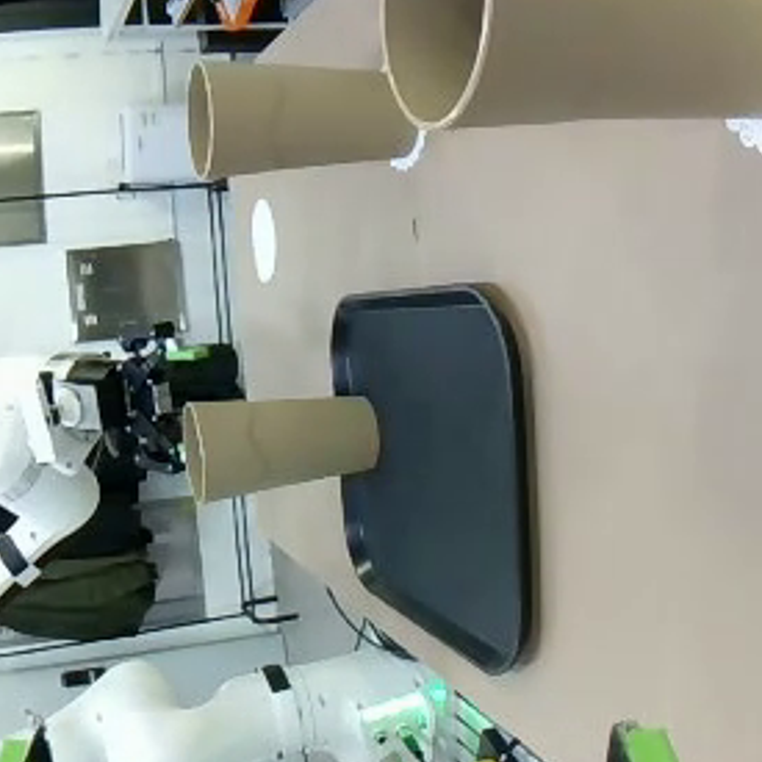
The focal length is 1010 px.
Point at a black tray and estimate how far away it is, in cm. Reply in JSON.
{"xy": [441, 514], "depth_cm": 74.5}
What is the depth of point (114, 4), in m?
3.298
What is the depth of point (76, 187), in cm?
440.2
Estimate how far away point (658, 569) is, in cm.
49.7
